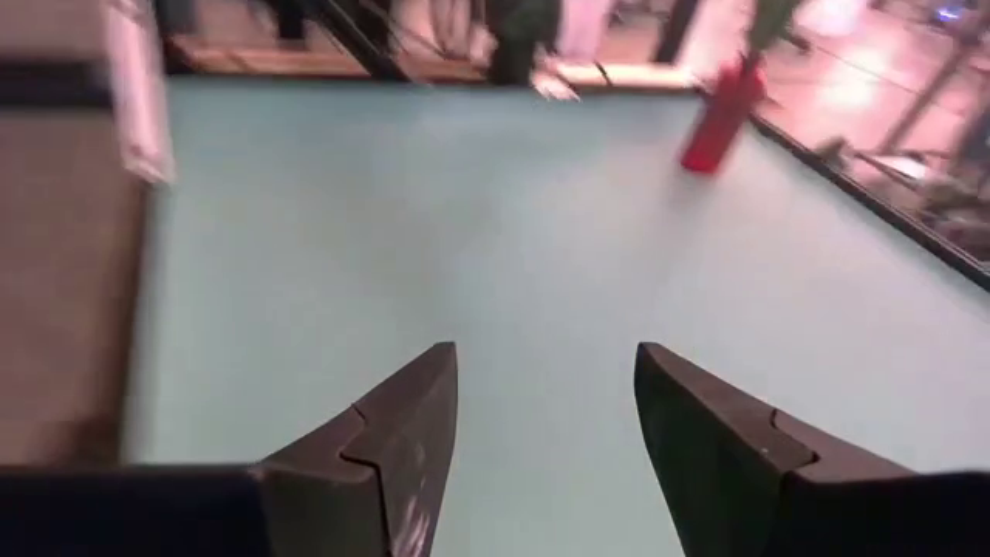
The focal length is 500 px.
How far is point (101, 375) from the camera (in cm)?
26.5
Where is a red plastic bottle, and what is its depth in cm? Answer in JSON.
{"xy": [740, 87], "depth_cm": 51.1}
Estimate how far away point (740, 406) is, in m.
0.076
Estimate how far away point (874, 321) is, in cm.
44.6
